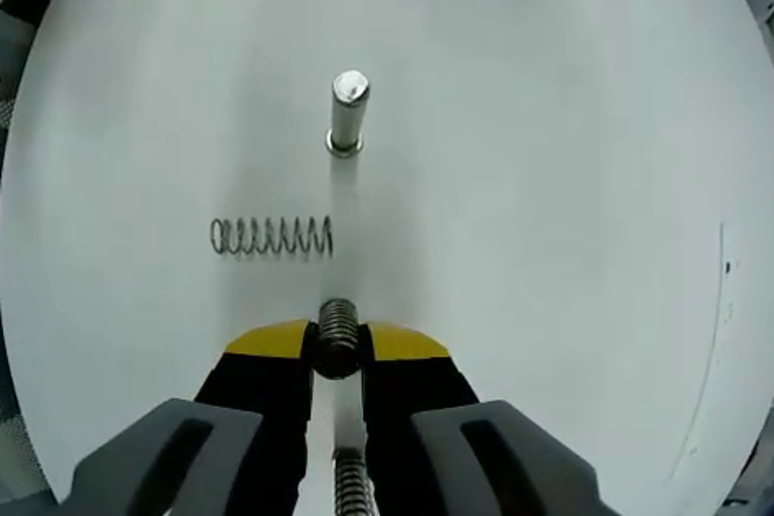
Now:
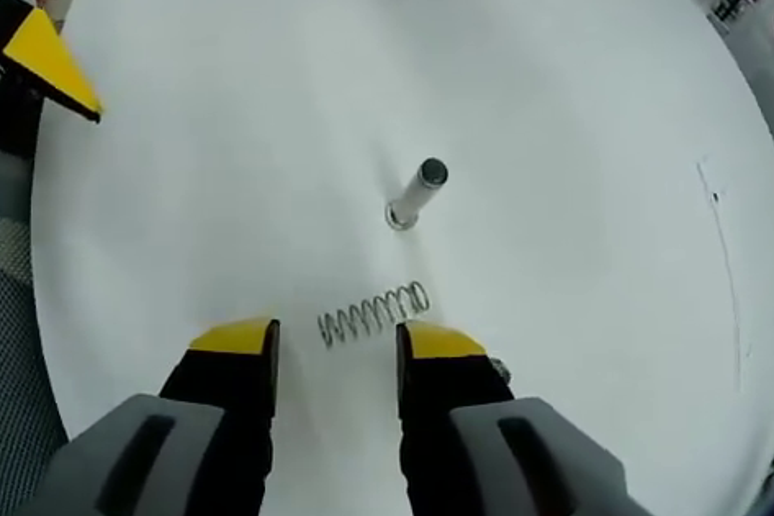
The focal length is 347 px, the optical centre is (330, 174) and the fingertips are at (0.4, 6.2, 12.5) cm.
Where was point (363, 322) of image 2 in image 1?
[263, 242]
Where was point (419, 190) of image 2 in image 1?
[341, 109]
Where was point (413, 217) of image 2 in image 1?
[347, 144]
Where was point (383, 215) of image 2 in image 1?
[326, 137]
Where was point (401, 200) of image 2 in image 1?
[333, 120]
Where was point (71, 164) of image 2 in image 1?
[68, 33]
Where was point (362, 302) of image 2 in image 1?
[266, 220]
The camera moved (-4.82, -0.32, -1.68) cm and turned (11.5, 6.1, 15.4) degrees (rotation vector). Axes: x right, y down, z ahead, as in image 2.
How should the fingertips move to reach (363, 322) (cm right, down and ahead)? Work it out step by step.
Same point in image 1: (263, 242)
Lens distortion: small
Corrected for the turn = (263, 242) rotated by (-11.5, -6.1, -15.4) degrees = (251, 343)
Shift in x = 251 - 363 = -112 px
Pixels from centre = 251 - 330 = -79 px
Depth = (focal length * move right - pixels from centre * move ahead) / shift = (347 * (-4.82) - (-79) * (-1.68)) / (-112) = (-1672.54 - 132.72) / (-112) = -1805.26 / (-112) = 16.1 cm
Right of the camera ≈ 1.6 cm
Down from the camera ≈ 7.3 cm
Offset = (right, down, depth) - fingertips = (1.6, 7.3, 16.1) - (0.4, 6.2, 12.5) = (1.2, 1.1, 3.6) cm
Between the fingers? no
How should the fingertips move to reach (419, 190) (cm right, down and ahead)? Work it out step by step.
Same point in image 1: (341, 109)
Lens distortion: small
Corrected for the turn = (341, 109) rotated by (-11.5, -6.1, -15.4) degrees = (296, 183)
Shift in x = 296 - 419 = -123 px
Pixels from centre = 296 - 330 = -34 px
Depth = (focal length * move right - pixels from centre * move ahead) / shift = (347 * (-4.82) - (-34) * (-1.68)) / (-123) = (-1672.54 - 57.12) / (-123) = -1729.66 / (-123) = 14.1 cm
Right of the camera = (x - centre x) * depth / focal length = (419 - 330) * 14.1 / 347 = 3.6 cm
Down from the camera = (y - centre y) * depth / focal length = (190 - 174) * 14.1 / 347 = 0.7 cm
Offset = (right, down, depth) - fingertips = (3.6, 0.7, 14.1) - (0.4, 6.2, 12.5) = (3.2, -5.5, 1.6) cm
Between the fingers? no
